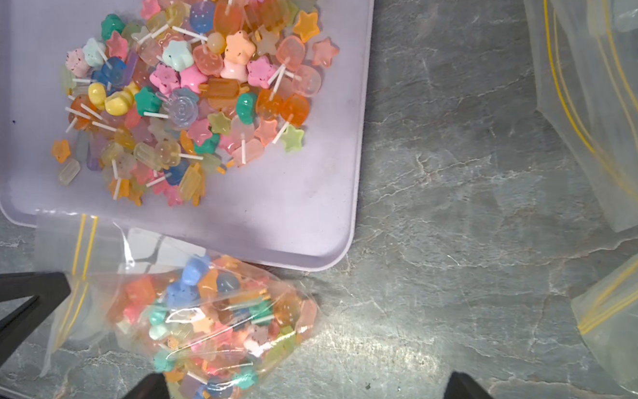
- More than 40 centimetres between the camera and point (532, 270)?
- No.
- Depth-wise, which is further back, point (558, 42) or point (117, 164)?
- Point (117, 164).
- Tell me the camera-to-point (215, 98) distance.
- About 27.0 centimetres.
